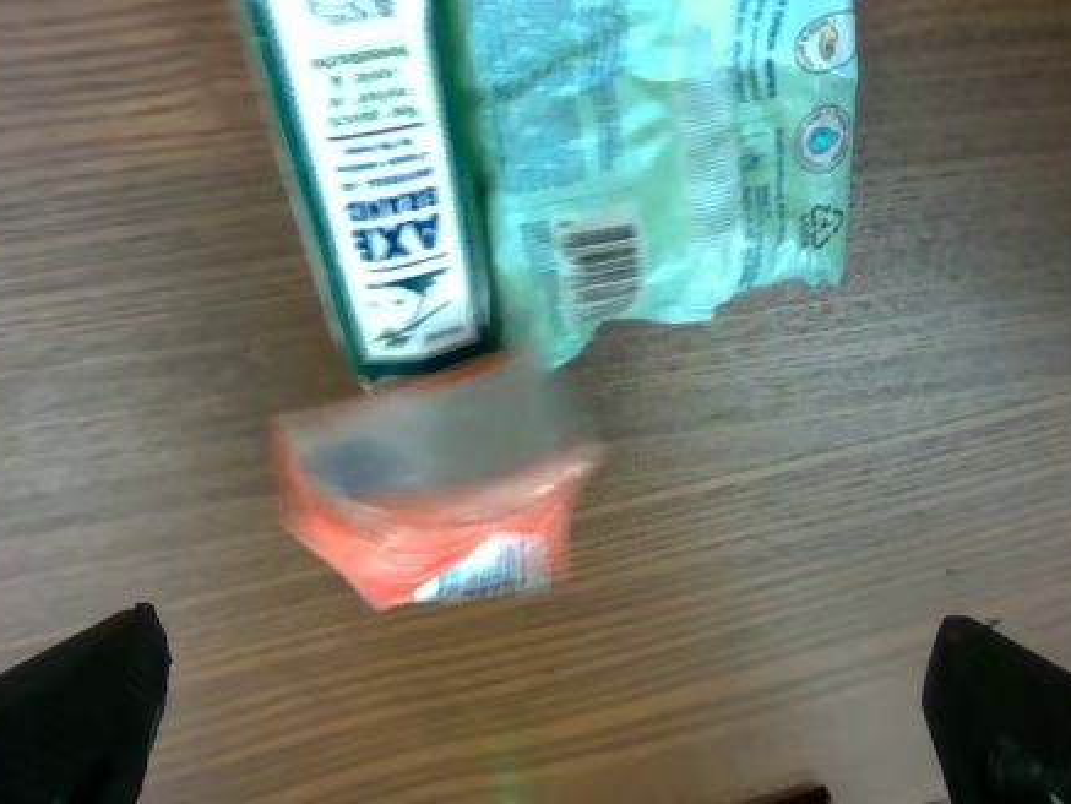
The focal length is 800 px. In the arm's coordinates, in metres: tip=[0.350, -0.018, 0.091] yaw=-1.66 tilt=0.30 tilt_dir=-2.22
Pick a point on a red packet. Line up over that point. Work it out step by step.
Red packet: pixel (437, 471)
Where the gripper would land: (452, 342)
Error right in the image ≈ -0.007 m
Error up in the image ≈ -0.016 m
Image right, in the arm's axes = (cos(yaw), sin(yaw)) = (cos(-1.66), sin(-1.66)) = (-0.089, -0.996)
Image up, in the arm's axes = (-sin(yaw), cos(yaw)) = (0.996, -0.089)
Move = error right * image right + error up * image up = -0.007 * (-0.089, -0.996) + (-0.016) * (0.996, -0.089) = (-0.015, 0.008) m
Target = tip + move = (0.350, -0.018) + (-0.015, 0.008) = (0.335, -0.010) m
Length of the move = sqrt((-0.015)^2 + 0.008^2) = 0.017 m
Lined up already (within 0.02 m)? 0.017 < 0.02, so yes
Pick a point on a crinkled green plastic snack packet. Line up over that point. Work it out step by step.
Crinkled green plastic snack packet: pixel (660, 55)
Where the gripper would land: (452, 342)
Error right in the image ≈ 0.039 m
Error up in the image ≈ 0.051 m
Image right, in the arm's axes = (cos(yaw), sin(yaw)) = (cos(-1.66), sin(-1.66)) = (-0.089, -0.996)
Image up, in the arm's axes = (-sin(yaw), cos(yaw)) = (0.996, -0.089)
Move = error right * image right + error up * image up = 0.039 * (-0.089, -0.996) + 0.051 * (0.996, -0.089) = (0.047, -0.043) m
Target = tip + move = (0.350, -0.018) + (0.047, -0.043) = (0.397, -0.061) m
Length of the move = sqrt(0.047^2 + (-0.043)^2) = 0.064 m
Lined up already (within 0.02 m)? 0.064 >= 0.02, so no
